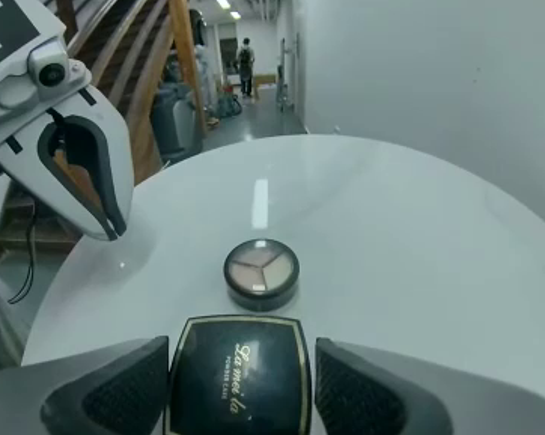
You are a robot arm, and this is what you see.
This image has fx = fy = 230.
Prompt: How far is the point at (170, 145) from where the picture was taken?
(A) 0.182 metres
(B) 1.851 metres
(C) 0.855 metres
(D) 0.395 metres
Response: B

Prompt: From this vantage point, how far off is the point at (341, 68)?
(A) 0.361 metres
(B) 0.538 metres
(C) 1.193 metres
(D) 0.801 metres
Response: C

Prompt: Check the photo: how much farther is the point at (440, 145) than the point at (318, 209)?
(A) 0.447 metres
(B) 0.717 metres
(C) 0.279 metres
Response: C

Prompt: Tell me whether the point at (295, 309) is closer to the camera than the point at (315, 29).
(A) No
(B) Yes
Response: B

